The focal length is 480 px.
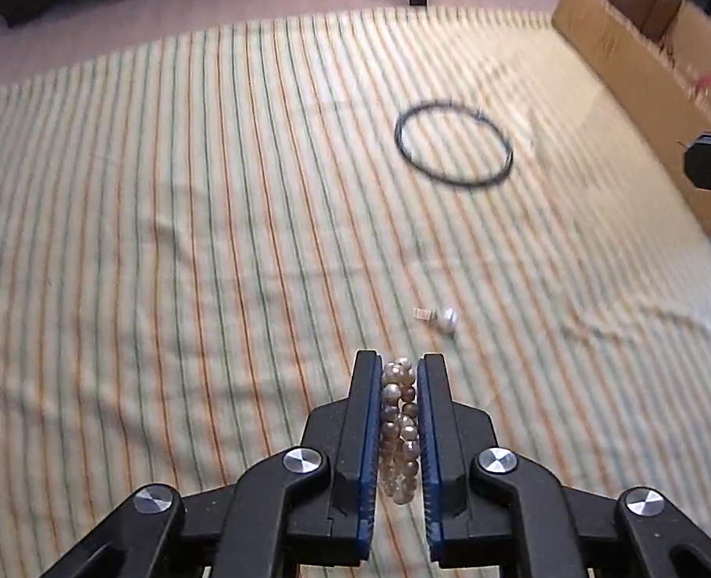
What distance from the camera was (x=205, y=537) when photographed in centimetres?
7.0

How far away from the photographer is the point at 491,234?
0.757ft

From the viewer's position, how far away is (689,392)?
200 mm

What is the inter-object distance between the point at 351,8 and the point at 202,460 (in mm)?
331

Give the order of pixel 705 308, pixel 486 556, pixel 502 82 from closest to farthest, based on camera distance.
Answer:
pixel 486 556 → pixel 705 308 → pixel 502 82

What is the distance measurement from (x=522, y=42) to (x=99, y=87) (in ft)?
1.035

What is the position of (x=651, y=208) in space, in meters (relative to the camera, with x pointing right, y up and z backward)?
(0.186, 0.048, -0.259)

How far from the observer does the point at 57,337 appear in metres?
0.177

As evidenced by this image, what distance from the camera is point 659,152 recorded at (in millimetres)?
281

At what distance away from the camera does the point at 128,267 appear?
19.8cm

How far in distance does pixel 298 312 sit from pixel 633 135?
0.270 metres

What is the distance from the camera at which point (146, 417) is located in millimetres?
169

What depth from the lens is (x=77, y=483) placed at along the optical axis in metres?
0.152

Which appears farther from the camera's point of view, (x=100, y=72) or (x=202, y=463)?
(x=100, y=72)

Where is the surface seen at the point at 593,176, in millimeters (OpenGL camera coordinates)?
(146, 68, -264)

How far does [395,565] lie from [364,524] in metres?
0.104

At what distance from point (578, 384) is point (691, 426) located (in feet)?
0.240

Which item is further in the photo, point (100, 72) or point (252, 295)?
point (100, 72)

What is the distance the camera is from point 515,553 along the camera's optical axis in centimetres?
6.4

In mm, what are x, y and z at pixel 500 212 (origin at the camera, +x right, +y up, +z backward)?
(75, 39, -240)

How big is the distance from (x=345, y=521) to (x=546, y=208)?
0.218 meters

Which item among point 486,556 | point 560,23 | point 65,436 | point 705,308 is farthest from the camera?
point 560,23

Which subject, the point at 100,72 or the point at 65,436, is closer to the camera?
the point at 65,436
